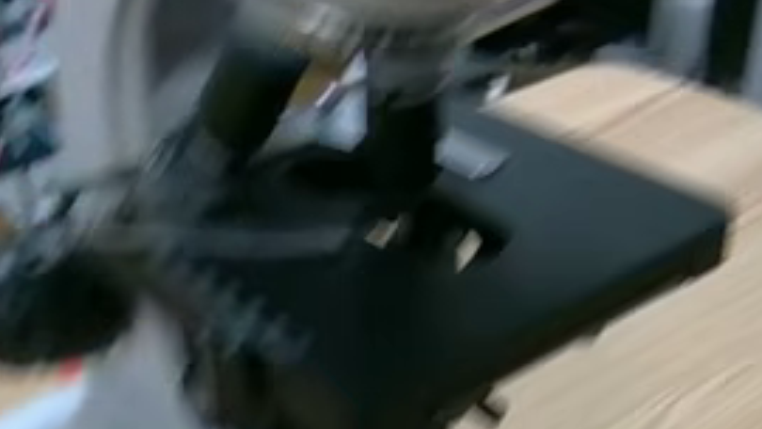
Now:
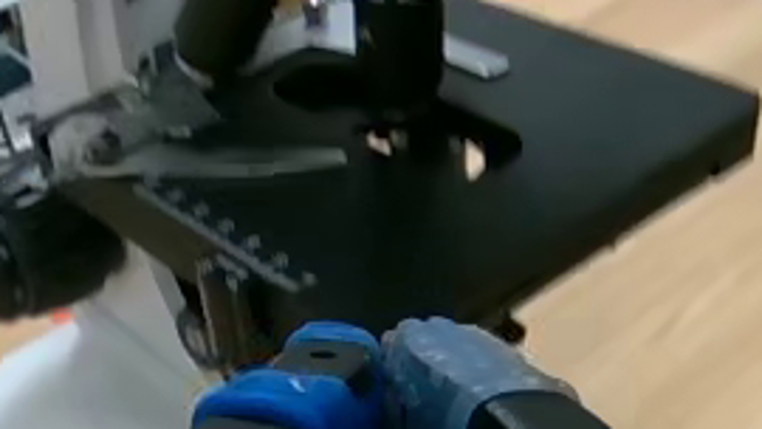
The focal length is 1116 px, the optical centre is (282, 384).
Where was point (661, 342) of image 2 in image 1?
out of view
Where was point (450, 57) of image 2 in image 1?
[443, 158]
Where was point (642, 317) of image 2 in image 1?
[628, 414]
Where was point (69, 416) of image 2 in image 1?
out of view
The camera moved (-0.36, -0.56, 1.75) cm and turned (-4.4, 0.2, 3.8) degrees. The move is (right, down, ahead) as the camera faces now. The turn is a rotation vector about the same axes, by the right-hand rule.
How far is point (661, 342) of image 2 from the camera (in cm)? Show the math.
In image 1: out of view, so can't triangulate
Estimated depth ≈ 49.5 cm
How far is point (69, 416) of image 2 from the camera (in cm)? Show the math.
In image 1: out of view, so can't triangulate
Estimated depth ≈ 40.9 cm
